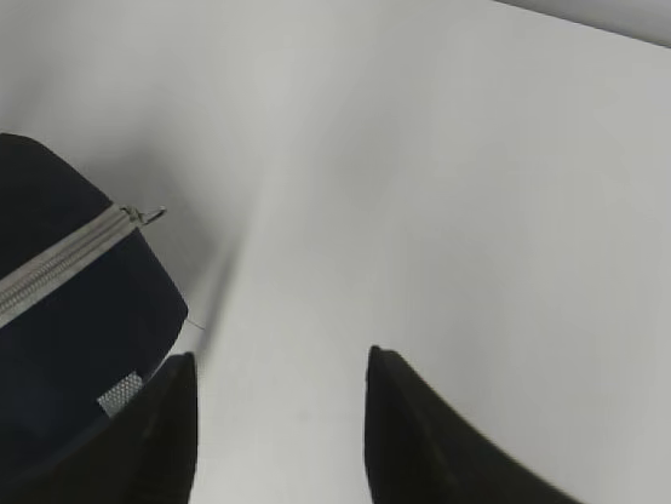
Which direction, left or right, aligns the end effector with the lunch bag at (6, 413)? -> left
From the camera's perspective on the wrist, up or down to point at the lunch bag at (6, 413)? -> down
Estimate the distance from the camera to the lunch bag at (6, 413). [cm] -> 25.8
